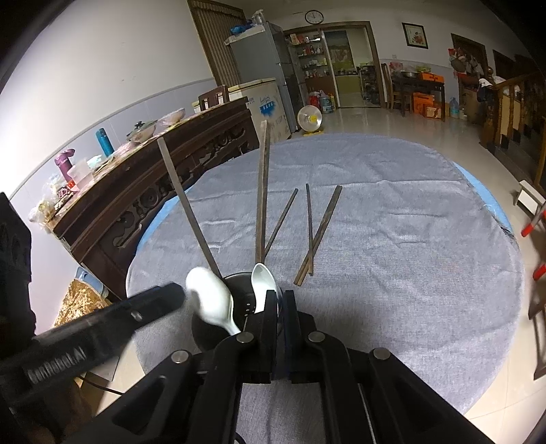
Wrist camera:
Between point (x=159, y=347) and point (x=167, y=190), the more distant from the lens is point (x=167, y=190).
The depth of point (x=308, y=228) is 13.7 inches.
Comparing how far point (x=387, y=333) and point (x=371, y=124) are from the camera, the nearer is point (x=387, y=333).
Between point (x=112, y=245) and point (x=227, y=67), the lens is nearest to point (x=112, y=245).
